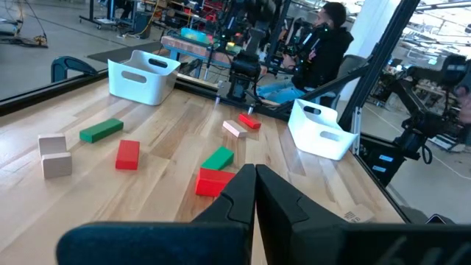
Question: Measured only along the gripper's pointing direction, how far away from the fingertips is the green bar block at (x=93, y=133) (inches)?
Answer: 10.7 inches

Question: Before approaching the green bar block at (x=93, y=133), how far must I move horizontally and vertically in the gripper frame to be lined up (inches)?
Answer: Left 9.8 inches, down 3.0 inches

